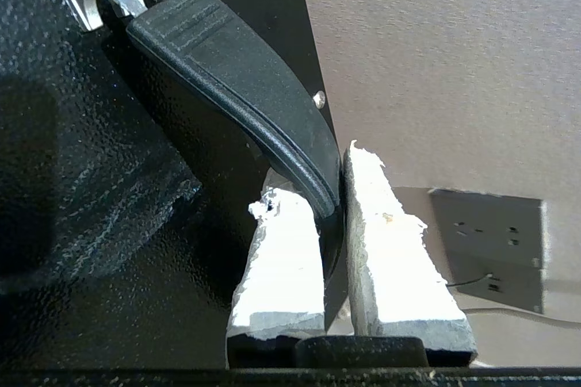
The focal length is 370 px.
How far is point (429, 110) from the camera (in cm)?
29.4
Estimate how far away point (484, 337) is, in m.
0.499
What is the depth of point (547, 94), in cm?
23.8
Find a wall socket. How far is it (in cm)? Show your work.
Pixel: (489, 225)
Endpoints: (445, 251), (543, 252)
Size in the image = sqrt((543 - 445)**2 + (252 - 251)**2) = 98 px
True size ~ 9.3 cm
Depth = focal length * true size / size in the image = 370 * 9.3 / 98 = 35.1 cm
